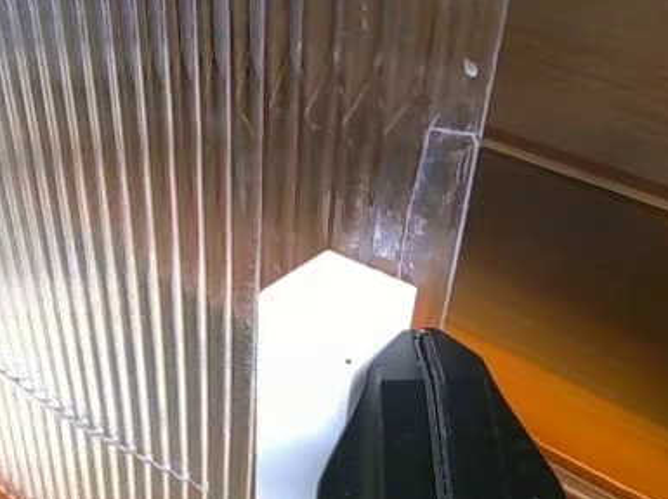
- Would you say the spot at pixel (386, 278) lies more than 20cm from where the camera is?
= No
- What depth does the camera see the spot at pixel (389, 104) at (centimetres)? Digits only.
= 10.9
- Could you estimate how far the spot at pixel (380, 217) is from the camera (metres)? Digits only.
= 0.112
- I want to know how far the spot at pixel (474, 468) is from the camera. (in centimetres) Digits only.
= 7.2
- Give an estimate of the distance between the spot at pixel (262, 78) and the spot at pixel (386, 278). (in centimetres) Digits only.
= 4.2
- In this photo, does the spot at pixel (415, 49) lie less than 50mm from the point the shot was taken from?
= No
